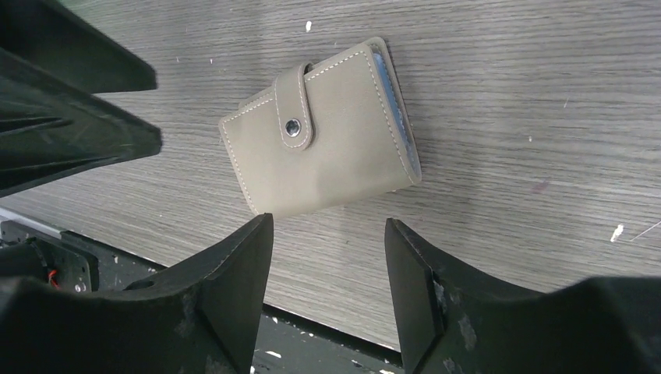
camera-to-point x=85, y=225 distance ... 35.3 centimetres
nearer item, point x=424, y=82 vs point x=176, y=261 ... point x=424, y=82
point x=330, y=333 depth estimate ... 23.0 centimetres
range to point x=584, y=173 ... 14.8 centimetres
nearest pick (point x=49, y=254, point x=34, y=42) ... point x=34, y=42
